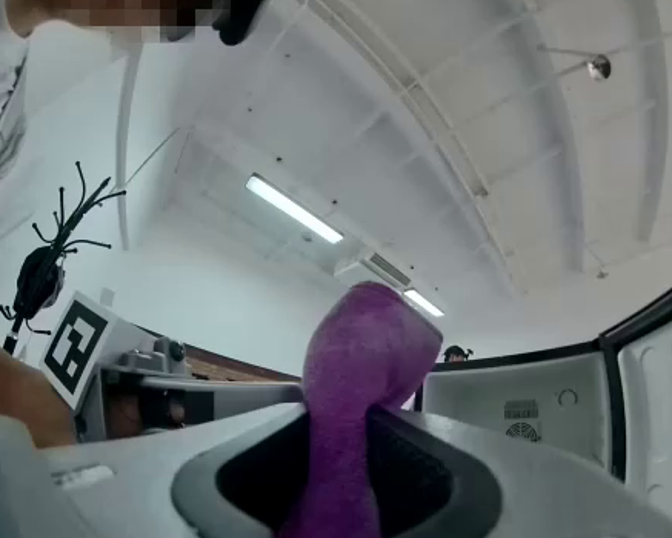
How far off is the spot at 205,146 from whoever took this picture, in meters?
2.447
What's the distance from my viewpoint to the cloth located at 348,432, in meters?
0.089
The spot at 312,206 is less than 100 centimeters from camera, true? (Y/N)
N
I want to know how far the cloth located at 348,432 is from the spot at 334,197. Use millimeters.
3209
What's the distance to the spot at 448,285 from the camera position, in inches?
169.7
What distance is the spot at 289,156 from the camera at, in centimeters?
270.4
